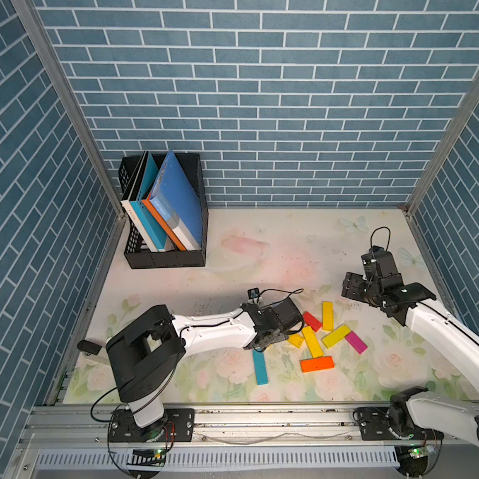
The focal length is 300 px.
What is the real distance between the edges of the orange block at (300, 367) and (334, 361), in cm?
9.5
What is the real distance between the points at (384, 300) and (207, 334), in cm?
35.7
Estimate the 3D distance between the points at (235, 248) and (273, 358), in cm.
41.3
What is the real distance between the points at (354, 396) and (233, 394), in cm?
31.7
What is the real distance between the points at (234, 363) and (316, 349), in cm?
23.7
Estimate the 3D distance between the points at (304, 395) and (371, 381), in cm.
18.8
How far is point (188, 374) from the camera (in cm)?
83.5
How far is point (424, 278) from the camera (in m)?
1.045
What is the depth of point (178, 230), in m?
0.932
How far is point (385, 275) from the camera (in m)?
0.650
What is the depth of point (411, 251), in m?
1.116
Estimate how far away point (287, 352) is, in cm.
87.4
